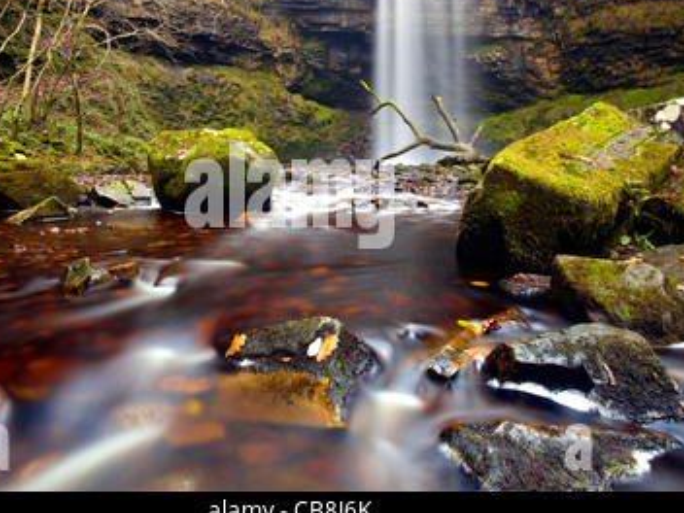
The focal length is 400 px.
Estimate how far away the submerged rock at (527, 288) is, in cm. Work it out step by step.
Edge pixels: (498, 286), (551, 286)
True span ≈ 39.1 cm
Span in pixels = 551 - 498 = 53 px
Depth = focal length · true span / span in pixels = 400 · 39.1 / 53 = 295.1 cm
